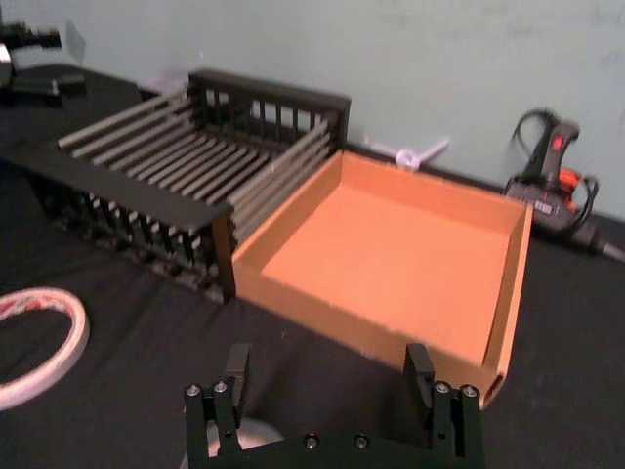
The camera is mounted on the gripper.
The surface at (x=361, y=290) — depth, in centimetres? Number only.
32.0
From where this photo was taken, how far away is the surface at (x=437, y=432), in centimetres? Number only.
14.4
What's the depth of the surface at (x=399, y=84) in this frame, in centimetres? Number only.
45.4
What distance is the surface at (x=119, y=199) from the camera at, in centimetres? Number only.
26.2
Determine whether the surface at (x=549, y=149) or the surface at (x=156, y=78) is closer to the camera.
surface at (x=549, y=149)
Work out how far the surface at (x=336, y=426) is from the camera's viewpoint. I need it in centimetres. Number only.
23.5
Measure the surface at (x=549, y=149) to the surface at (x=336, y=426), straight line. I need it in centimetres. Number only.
32.6
